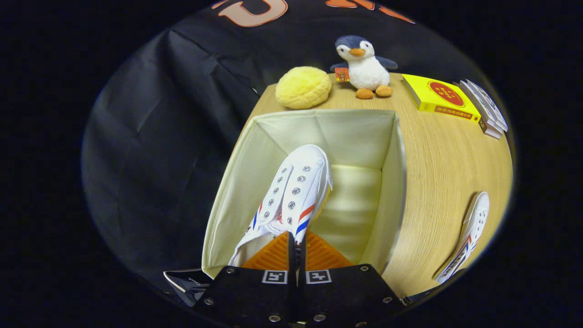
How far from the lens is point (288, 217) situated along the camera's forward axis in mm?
134

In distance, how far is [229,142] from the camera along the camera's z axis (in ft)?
2.608

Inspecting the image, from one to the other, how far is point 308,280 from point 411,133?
355mm

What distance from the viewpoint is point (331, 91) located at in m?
0.400

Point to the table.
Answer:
(447, 159)

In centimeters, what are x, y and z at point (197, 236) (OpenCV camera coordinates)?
(-50.8, 39.6, 57.6)

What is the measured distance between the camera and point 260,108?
0.493 metres

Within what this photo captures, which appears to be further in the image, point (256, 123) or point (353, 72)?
point (353, 72)

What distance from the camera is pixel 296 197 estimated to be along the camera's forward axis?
0.142 meters

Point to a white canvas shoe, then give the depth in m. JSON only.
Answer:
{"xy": [294, 191], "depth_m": 0.147}

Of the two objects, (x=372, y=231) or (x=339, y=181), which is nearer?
(x=372, y=231)

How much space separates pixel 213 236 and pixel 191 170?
1.906 ft

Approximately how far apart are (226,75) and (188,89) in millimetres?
227

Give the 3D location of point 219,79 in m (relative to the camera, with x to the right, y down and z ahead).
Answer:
(-0.413, -0.556, 0.583)

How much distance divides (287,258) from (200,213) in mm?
733

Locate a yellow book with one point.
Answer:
(439, 98)

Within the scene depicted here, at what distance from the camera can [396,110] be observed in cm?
28.7

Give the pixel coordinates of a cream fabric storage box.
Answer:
(391, 182)

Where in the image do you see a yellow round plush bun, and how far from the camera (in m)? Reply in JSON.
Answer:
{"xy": [304, 87], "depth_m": 0.317}

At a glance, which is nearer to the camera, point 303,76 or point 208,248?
point 208,248

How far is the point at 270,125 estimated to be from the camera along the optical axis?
0.210 m

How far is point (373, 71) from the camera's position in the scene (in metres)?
0.257

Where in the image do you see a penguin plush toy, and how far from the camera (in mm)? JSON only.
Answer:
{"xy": [364, 68], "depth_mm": 261}
